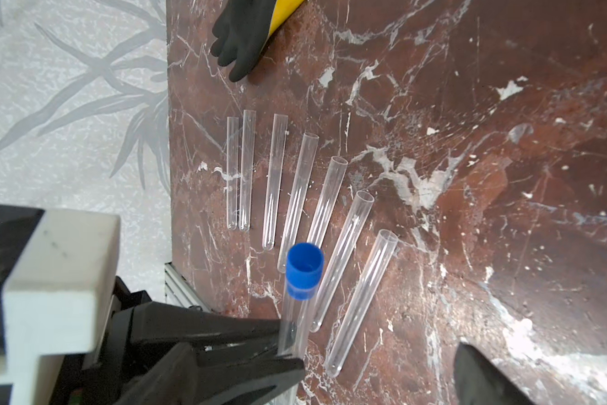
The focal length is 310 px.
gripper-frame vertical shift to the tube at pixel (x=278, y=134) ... down 2.5 cm
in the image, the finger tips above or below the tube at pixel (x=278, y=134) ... below
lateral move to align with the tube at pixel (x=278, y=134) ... left 5.2 cm
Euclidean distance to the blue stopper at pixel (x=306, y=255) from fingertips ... 4.2 cm
